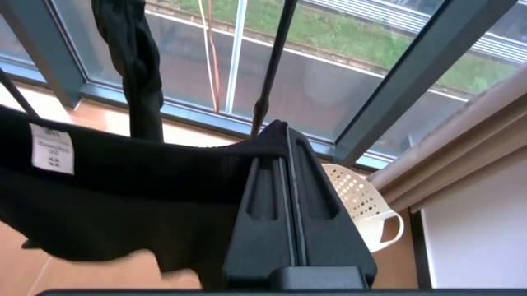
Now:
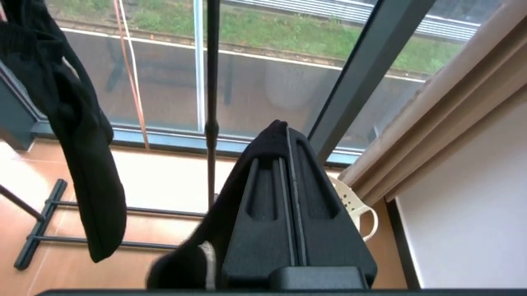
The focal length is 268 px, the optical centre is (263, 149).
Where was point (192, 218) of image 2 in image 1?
hidden
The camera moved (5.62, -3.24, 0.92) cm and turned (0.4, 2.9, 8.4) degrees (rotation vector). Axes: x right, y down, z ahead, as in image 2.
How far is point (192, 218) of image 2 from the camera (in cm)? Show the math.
In image 1: hidden, so can't triangulate
Depth by eye ≈ 117.6 cm
